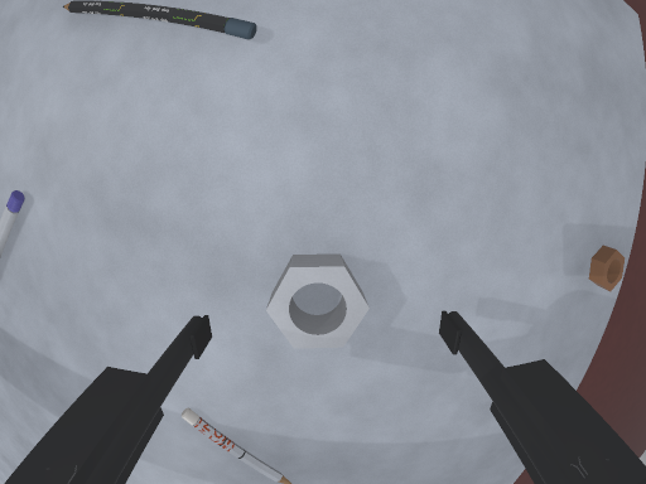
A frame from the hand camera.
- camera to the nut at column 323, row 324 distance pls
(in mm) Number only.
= 142
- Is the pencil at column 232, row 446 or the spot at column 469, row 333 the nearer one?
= spot at column 469, row 333
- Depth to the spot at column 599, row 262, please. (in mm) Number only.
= 144
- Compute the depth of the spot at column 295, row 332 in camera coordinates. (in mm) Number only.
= 132
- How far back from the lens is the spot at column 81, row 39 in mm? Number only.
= 114
